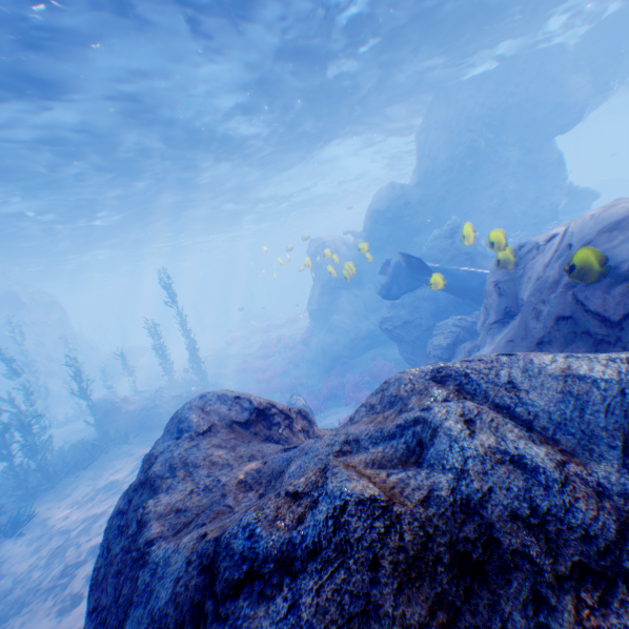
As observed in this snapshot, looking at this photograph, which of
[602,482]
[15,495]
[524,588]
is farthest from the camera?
[15,495]

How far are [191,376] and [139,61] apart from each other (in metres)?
20.6

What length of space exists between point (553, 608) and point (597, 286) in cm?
420

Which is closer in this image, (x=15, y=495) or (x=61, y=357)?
(x=15, y=495)

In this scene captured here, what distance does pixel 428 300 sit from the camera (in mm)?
15638

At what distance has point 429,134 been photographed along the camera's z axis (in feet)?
68.2

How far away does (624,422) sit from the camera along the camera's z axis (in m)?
2.05

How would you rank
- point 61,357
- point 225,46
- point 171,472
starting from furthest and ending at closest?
point 61,357, point 225,46, point 171,472

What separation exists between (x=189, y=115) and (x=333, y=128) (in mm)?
9795

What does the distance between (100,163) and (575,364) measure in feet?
66.5

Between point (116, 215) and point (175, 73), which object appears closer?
point (175, 73)

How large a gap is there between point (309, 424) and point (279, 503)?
129 inches

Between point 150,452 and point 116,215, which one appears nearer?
point 150,452

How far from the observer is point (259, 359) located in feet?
84.3

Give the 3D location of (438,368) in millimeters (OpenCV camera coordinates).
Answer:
(1110, 490, 3035)

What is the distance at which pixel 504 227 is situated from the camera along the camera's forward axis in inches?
819

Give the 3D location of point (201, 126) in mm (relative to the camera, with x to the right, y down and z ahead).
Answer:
(-5381, -8894, 16062)

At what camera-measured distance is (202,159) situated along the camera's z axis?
1971cm

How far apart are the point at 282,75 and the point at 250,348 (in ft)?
66.6

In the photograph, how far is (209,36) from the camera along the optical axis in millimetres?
10784

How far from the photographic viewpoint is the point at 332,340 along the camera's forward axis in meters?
20.8

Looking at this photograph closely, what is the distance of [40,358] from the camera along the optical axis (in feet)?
86.0

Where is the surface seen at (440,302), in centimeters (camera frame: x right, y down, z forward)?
(561, -53, 1513)
